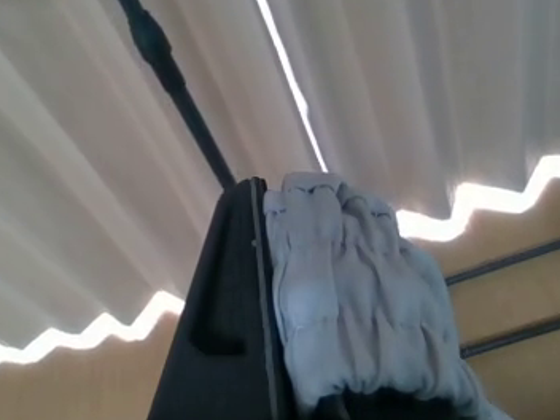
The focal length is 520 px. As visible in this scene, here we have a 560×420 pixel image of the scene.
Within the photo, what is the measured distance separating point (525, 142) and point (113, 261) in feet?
3.242

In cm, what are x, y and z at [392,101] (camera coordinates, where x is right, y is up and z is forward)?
(21.6, 21.2, 105.0)

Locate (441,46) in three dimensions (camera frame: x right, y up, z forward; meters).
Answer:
(0.294, 0.299, 0.996)

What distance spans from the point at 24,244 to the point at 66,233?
0.307 feet

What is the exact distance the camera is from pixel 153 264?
1.278 metres

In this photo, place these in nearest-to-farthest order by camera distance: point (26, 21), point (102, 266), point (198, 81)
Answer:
point (26, 21) < point (198, 81) < point (102, 266)

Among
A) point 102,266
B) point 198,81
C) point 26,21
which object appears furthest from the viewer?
point 102,266

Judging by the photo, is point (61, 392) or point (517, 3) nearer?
point (517, 3)

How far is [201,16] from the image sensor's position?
866 mm

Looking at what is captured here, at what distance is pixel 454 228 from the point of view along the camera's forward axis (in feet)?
4.280

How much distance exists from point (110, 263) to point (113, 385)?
33.8 cm

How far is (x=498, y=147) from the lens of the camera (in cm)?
119.1

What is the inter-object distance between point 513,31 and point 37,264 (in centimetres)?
110.9

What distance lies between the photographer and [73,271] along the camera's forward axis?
1235mm

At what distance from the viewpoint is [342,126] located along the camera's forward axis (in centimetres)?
107.1

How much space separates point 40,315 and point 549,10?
134.3 centimetres

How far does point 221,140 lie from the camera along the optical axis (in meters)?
1.053

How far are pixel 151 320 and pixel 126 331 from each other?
3.13 inches

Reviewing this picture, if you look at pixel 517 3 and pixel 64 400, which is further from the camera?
pixel 64 400

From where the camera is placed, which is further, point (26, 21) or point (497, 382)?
point (497, 382)

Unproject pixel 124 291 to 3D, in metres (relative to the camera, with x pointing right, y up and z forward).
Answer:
(-0.414, -0.220, 1.358)

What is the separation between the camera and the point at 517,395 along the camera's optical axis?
3.424 feet

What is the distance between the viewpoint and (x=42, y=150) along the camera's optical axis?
3.282 ft
